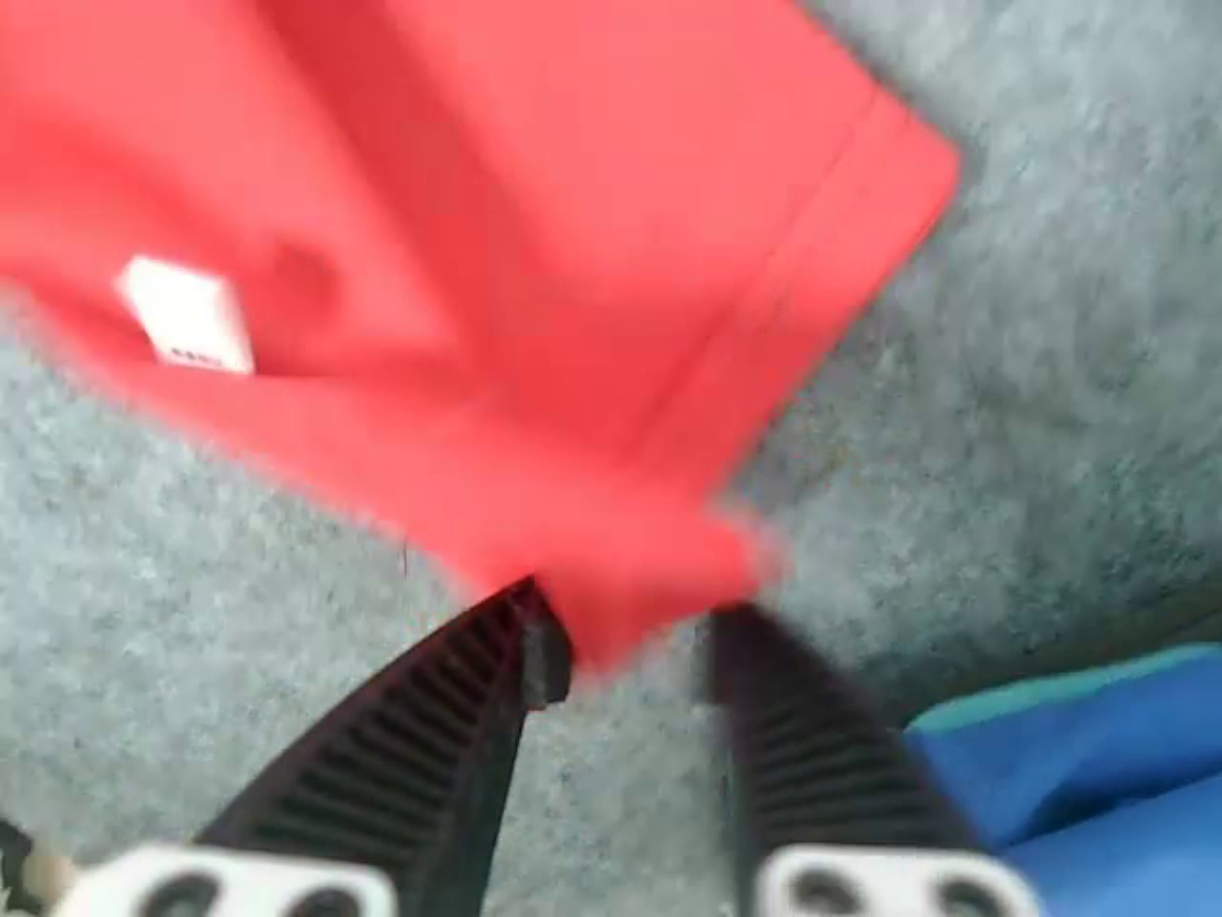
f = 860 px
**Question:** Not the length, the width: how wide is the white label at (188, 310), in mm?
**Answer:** Best guess: 22 mm.

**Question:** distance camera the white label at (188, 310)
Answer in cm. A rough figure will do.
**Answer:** I'd say 15 cm.

